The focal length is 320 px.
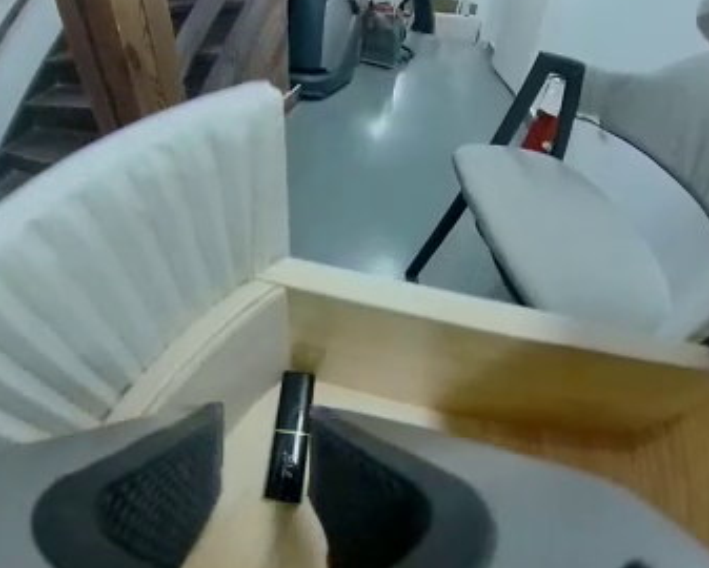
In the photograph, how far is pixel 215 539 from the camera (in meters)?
0.142

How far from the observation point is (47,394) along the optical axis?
0.058 m

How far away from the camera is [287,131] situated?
141.1 cm

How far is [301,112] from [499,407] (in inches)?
67.86

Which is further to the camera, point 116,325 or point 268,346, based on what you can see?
point 268,346

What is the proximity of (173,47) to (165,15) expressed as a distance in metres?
0.068

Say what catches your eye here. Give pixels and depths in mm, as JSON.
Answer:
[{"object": "tube", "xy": [287, 438], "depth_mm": 169}]

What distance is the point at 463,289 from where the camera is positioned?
3.179 ft

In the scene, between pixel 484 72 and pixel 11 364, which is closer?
pixel 11 364

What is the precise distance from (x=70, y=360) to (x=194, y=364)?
4.7 cm

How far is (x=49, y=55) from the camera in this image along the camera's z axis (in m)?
0.911

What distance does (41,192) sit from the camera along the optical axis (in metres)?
0.046

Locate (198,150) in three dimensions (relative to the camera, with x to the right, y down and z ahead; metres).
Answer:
(-0.040, -0.036, 0.073)

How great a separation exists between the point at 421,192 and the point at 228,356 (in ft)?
4.081

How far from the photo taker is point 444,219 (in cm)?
81.4

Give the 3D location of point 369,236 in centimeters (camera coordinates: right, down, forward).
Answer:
(5.2, -15.6, 106.4)

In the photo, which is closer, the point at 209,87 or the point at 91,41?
the point at 91,41

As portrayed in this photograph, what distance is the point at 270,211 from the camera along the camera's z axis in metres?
0.112
